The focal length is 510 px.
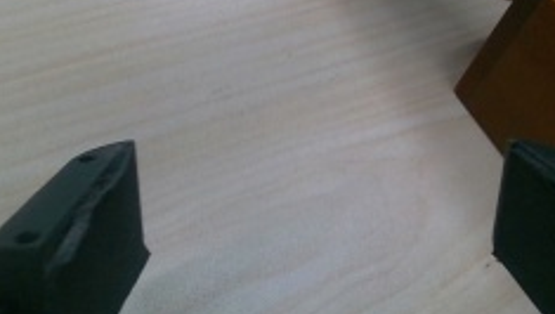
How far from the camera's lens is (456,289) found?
14.4cm

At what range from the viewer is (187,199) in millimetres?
147

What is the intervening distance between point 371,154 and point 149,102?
0.072 metres

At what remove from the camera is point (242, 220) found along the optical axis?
14.6 centimetres

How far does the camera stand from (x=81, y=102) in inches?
6.23

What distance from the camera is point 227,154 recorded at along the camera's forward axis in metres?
0.156

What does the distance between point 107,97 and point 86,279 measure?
0.326 feet

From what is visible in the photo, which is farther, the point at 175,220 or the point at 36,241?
the point at 175,220

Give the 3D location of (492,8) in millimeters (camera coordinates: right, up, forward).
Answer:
(86, 60, 204)

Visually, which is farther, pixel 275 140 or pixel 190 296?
pixel 275 140

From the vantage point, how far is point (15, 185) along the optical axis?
143 mm

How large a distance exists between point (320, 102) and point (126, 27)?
0.072m

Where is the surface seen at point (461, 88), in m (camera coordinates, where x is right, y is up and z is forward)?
(0.063, 0.024, 0.175)

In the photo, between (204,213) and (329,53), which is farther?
(329,53)

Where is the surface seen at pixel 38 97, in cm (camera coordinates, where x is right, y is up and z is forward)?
(-7.4, 1.8, 15.7)

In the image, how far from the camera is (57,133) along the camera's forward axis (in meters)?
0.152

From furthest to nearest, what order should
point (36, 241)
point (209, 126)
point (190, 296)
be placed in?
point (209, 126) > point (190, 296) > point (36, 241)

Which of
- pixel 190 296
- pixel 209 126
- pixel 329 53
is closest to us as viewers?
pixel 190 296

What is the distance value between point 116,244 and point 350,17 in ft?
0.454

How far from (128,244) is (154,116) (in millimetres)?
77

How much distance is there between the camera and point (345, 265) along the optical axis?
5.66 inches

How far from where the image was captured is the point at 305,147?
16.1 cm
